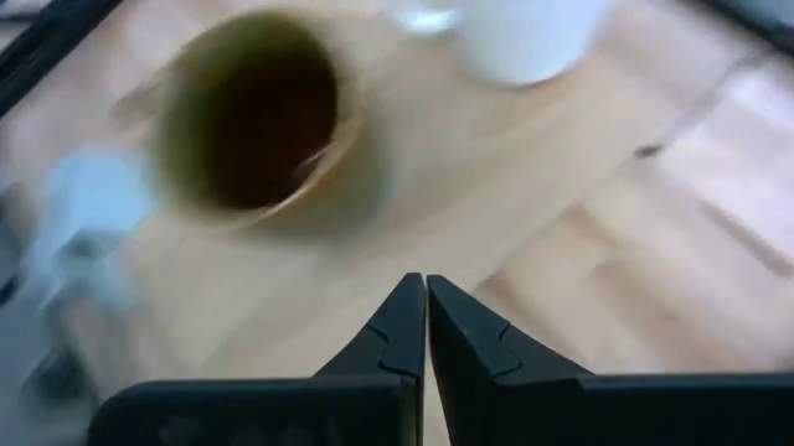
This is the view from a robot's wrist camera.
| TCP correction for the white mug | 5.6 centimeters to the right, 7.2 centimeters up |
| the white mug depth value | 20.9 centimeters |
